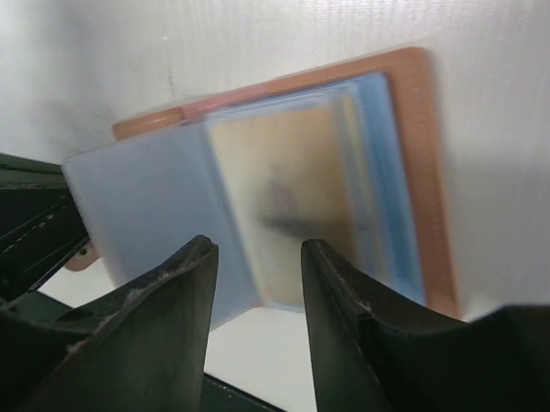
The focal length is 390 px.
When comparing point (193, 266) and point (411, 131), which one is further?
point (411, 131)

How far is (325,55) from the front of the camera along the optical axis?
13.6cm

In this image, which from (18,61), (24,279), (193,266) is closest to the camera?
(193,266)

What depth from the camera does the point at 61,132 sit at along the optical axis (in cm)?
22.2

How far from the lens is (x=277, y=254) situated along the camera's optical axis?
17.2 centimetres

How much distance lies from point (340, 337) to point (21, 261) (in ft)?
0.516

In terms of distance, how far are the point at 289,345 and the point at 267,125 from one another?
0.123 metres

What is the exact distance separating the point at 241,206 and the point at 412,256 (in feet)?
0.238

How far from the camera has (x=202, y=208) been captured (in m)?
0.166

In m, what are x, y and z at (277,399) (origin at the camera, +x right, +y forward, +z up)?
(0.002, 0.236, -0.118)

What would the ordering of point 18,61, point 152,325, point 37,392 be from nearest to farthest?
1. point 37,392
2. point 152,325
3. point 18,61

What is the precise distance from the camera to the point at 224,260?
6.82 inches

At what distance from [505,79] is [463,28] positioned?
2.0 cm

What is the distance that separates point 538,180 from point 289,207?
0.086m

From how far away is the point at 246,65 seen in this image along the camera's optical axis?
0.151 metres

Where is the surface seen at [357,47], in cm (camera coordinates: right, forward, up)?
(2.8, 13.0, 5.4)

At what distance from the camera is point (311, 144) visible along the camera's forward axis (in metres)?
0.144

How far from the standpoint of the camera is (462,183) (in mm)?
134

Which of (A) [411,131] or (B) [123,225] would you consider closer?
(A) [411,131]

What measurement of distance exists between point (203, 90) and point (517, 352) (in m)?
0.156

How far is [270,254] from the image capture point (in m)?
0.174

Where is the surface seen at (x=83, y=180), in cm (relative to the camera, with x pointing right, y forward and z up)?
(-7.3, 14.5, 1.0)
